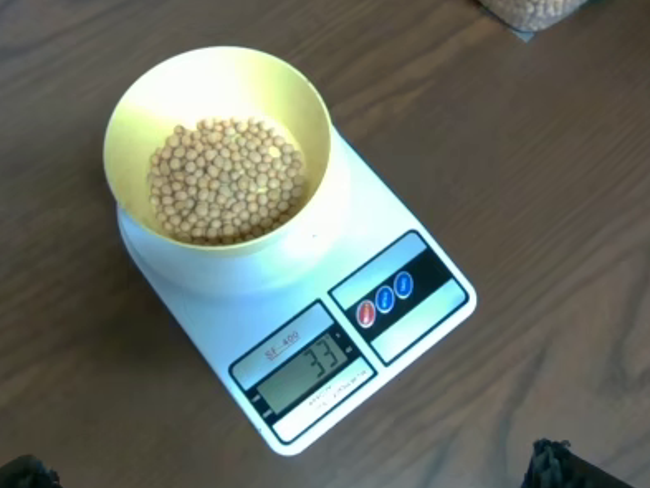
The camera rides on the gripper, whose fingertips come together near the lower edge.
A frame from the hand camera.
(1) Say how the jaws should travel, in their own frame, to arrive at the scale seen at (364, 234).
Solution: 4 centimetres right, 4 centimetres down, 24 centimetres forward
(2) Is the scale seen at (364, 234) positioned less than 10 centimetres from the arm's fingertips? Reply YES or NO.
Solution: NO
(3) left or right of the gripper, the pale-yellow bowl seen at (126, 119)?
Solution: left
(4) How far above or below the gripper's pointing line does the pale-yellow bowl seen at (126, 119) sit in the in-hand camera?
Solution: 3 centimetres up
